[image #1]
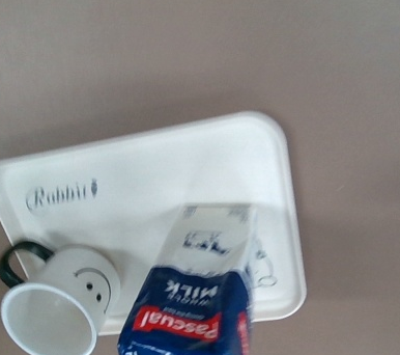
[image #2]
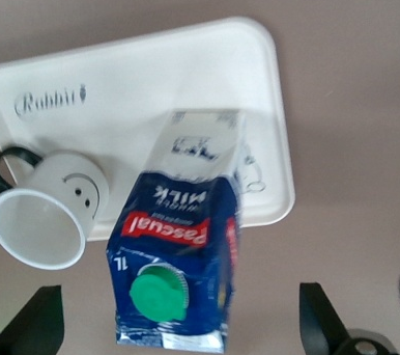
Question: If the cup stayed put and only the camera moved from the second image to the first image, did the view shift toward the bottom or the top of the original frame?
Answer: The top

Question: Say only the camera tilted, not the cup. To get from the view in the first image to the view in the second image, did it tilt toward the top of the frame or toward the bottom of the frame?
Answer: Toward the bottom of the frame

